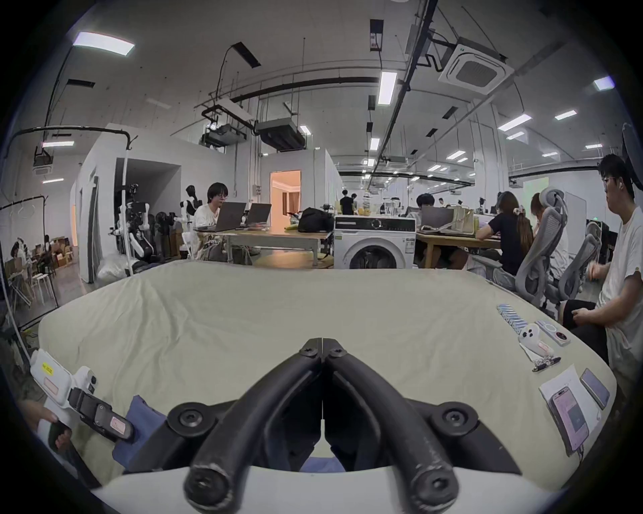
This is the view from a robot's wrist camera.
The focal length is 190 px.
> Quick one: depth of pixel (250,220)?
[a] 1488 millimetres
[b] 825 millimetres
[a] 1488 millimetres
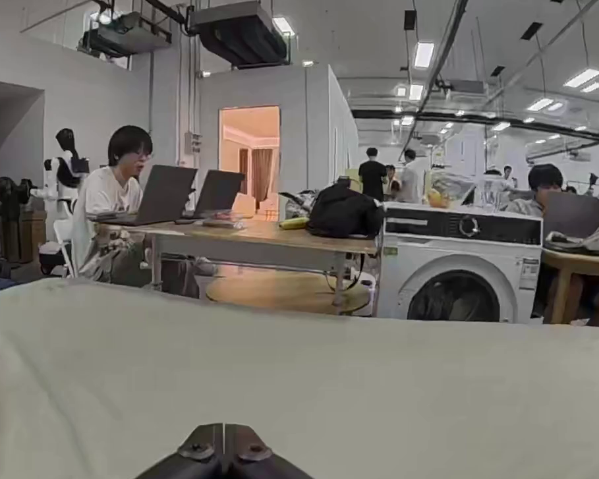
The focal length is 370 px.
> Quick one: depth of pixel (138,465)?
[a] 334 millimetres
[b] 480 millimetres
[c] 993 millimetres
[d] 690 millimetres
[a] 334 millimetres
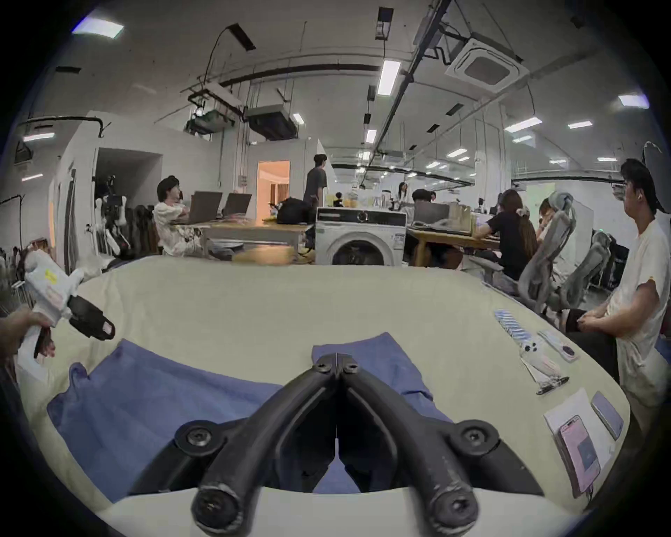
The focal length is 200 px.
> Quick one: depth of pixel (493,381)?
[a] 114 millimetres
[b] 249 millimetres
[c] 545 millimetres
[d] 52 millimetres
[b] 249 millimetres
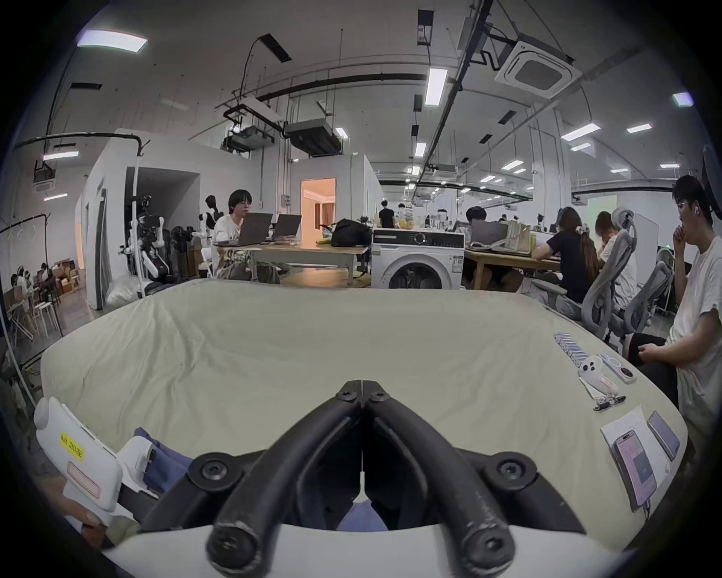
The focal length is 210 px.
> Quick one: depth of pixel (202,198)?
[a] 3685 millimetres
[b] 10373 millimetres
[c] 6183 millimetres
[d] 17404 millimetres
[a] 3685 millimetres
